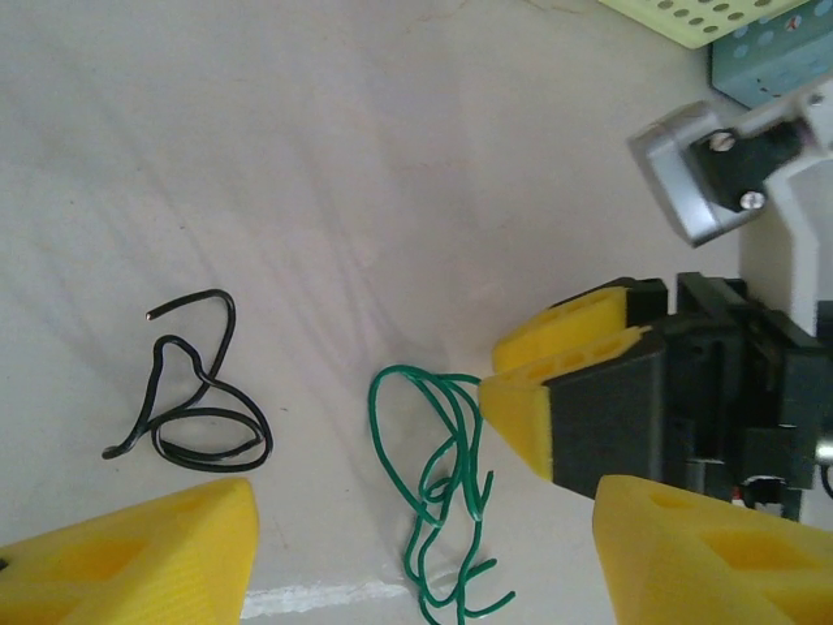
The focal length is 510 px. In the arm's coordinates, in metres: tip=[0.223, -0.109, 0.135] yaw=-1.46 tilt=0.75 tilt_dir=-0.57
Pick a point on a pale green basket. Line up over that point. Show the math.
Pale green basket: pixel (693, 22)
Spot straight below the gripper: (270, 433)
Offset right in the image ≈ 0.246 m
Offset up in the image ≈ 0.234 m
Image right, in the arm's axes = (cos(yaw), sin(yaw)) = (cos(-1.46), sin(-1.46)) = (0.111, -0.994)
Image up, in the arm's axes = (-sin(yaw), cos(yaw)) = (0.994, 0.111)
Move = offset right × image right + offset up × image up = 0.246 × (0.111, -0.994) + 0.234 × (0.994, 0.111) = (0.260, -0.219) m
Target = tip + move = (0.223, -0.109) + (0.260, -0.219) = (0.483, -0.328) m
Distance to move = √(0.260² + (-0.219)²) = 0.340 m
Already lined up (within 0.02 m)? 0.340 ≥ 0.02, so no
